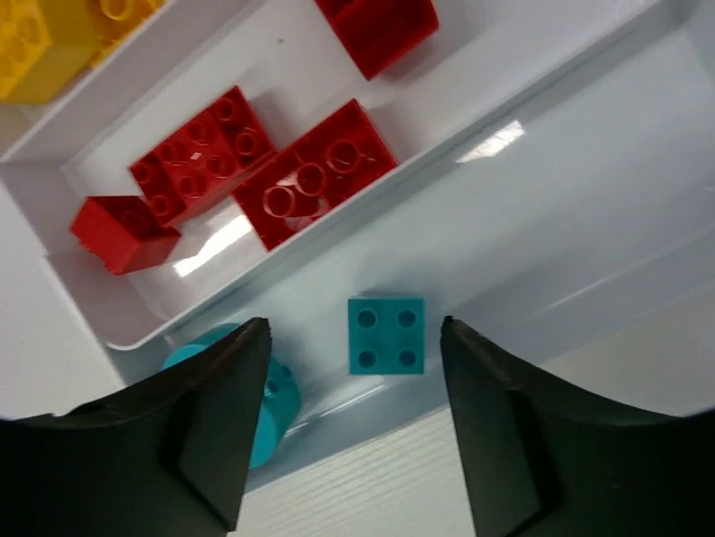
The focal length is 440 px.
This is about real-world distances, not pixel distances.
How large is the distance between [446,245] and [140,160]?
0.447 ft

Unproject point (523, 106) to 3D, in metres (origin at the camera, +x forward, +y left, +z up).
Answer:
(0.173, -0.067, 0.063)

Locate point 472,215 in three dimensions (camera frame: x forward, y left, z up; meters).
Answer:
(0.184, -0.050, 0.021)

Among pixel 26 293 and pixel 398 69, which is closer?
pixel 398 69

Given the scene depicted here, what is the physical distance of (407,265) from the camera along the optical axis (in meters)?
0.19

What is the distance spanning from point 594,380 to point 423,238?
9.6 centimetres

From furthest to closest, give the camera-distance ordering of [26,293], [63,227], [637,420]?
[26,293] > [63,227] > [637,420]

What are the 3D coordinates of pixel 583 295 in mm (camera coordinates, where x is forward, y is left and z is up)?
(178, -94, -12)

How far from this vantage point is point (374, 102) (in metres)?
0.18

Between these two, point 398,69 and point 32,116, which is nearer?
point 398,69

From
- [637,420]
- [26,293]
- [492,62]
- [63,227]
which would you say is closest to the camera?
[637,420]

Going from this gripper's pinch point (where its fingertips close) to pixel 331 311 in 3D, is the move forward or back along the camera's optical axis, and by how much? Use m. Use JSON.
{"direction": "forward", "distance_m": 0.055}

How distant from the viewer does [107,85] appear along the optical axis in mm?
186

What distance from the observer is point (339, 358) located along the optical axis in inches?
8.11

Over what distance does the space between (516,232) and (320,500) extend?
0.17 m

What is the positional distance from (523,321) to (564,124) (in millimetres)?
81

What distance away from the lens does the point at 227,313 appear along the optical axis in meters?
0.21

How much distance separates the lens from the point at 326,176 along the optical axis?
0.567 feet

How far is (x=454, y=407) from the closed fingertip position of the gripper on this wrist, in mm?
41

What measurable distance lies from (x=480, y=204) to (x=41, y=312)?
9.45 inches

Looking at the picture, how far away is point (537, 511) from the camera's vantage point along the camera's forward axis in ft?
0.23

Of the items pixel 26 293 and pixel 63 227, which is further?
pixel 26 293

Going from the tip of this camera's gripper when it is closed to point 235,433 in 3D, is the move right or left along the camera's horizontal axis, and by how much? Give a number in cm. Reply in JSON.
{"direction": "left", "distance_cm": 3.0}

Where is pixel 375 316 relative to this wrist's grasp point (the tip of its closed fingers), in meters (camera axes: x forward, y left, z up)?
(0.032, -0.009, 0.001)

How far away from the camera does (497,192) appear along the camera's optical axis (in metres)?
0.18

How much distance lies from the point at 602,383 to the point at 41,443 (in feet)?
0.66

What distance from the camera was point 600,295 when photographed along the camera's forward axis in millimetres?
173
